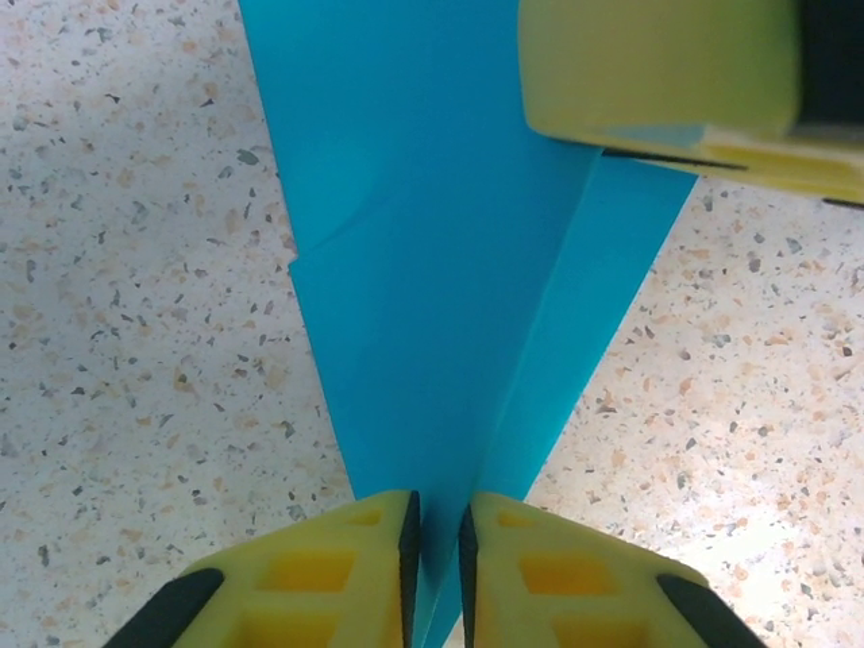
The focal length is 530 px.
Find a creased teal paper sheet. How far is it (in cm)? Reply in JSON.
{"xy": [478, 250], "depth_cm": 10.3}
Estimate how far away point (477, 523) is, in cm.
7.5
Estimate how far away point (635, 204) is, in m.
0.11
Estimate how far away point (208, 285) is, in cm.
11.6
